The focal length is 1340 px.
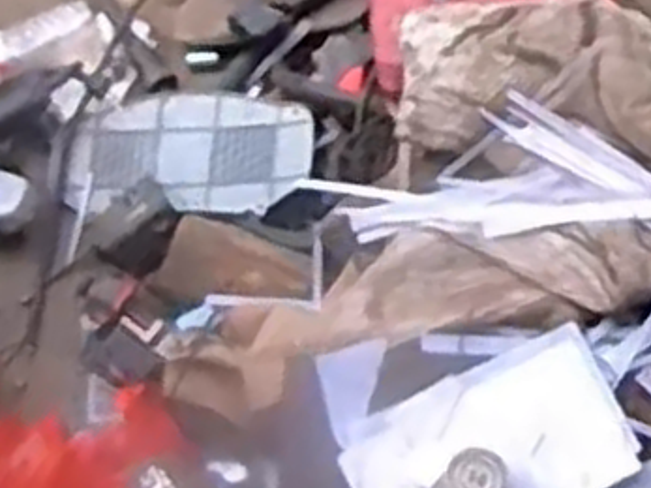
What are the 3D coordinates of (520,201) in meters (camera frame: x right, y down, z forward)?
(0.114, -0.025, 0.777)

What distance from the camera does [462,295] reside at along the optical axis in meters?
0.761

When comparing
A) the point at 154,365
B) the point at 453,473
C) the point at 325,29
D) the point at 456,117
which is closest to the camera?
the point at 453,473

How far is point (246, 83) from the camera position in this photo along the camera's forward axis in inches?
69.66

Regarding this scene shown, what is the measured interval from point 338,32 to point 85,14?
344mm

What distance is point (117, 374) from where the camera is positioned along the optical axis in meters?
1.601

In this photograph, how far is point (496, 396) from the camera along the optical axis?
742 mm

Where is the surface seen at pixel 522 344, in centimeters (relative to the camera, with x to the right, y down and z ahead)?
(11.1, 5.6, 75.0)

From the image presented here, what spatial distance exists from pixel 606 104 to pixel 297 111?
93.1cm

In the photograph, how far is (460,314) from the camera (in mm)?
757

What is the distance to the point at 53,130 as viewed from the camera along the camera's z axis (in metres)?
1.701

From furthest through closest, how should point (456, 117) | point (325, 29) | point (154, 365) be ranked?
point (325, 29) → point (154, 365) → point (456, 117)

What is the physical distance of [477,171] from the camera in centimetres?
80.2

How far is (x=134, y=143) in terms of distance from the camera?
171.8cm

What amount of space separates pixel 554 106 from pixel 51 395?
0.998 metres

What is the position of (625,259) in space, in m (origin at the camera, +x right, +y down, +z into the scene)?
(0.164, 0.009, 0.728)

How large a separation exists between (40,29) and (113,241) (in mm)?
332

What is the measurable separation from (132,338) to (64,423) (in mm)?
127

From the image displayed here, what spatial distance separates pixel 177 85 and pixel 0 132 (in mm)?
240

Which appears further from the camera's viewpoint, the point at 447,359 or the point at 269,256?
the point at 269,256

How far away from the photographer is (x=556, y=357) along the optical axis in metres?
0.745
